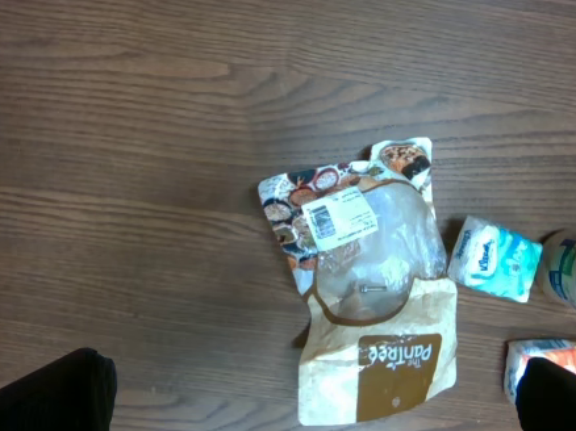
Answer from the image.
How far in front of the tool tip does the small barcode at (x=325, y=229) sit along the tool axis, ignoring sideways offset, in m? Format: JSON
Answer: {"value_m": 0.211}
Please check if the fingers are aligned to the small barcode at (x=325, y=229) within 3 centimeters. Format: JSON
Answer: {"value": false}
